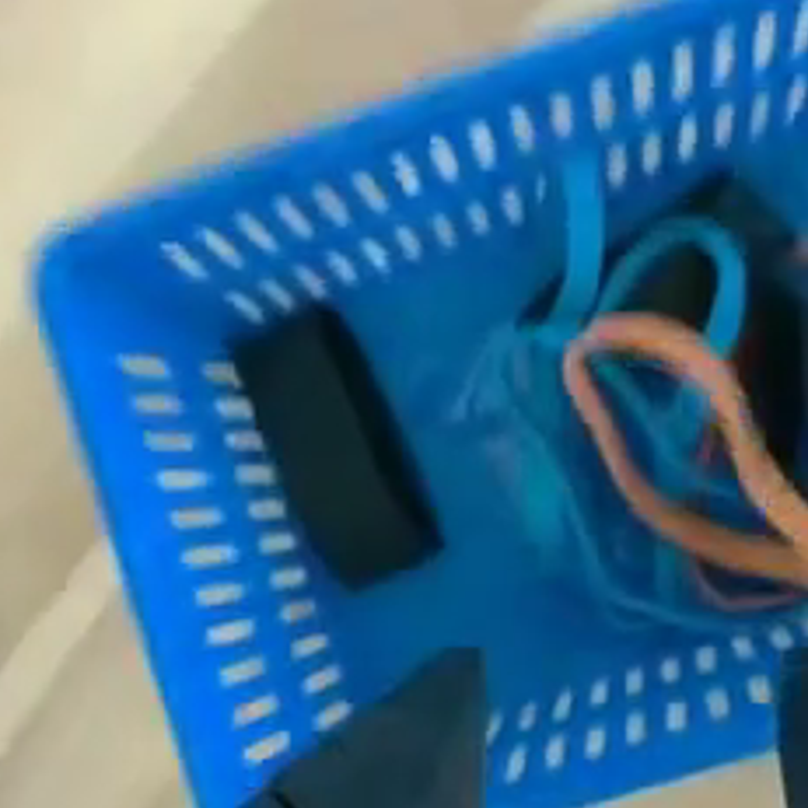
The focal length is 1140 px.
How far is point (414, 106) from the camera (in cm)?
17.6
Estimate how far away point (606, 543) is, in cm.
21.2
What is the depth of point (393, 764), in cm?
7.9
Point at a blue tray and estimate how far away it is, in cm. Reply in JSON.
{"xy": [806, 75], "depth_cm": 20.0}
